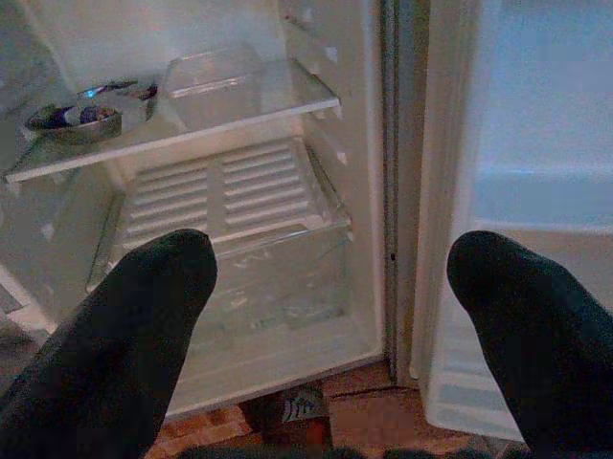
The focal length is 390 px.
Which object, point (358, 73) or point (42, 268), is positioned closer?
point (358, 73)

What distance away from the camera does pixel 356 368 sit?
27.00 inches

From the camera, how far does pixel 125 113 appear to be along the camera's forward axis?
44.4 centimetres

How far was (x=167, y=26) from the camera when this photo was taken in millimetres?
571

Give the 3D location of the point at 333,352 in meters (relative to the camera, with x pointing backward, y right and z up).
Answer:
(-0.664, 0.044, -0.208)

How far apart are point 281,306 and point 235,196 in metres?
0.210

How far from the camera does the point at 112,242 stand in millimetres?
557

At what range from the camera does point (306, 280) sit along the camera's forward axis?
64.9 centimetres

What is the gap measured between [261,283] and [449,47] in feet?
1.522

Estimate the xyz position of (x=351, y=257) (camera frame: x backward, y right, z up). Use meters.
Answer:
(-0.623, 0.069, -0.043)

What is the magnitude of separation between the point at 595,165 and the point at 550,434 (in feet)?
1.045

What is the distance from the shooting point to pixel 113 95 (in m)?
0.475

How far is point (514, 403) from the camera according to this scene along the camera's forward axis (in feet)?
0.261

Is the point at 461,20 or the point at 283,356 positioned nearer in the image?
the point at 461,20

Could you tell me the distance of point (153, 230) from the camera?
55.9 centimetres

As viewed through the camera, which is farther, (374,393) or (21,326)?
(374,393)

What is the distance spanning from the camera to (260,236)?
538 millimetres

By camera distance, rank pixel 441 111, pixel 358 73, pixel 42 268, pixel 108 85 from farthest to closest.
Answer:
pixel 108 85, pixel 42 268, pixel 358 73, pixel 441 111

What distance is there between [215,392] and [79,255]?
0.305 metres

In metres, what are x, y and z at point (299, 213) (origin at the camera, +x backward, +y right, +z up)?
(-0.541, -0.012, 0.024)

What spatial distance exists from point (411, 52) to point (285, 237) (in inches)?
12.07

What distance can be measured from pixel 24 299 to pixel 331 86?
414 millimetres

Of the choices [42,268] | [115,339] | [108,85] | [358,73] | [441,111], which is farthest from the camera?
[108,85]
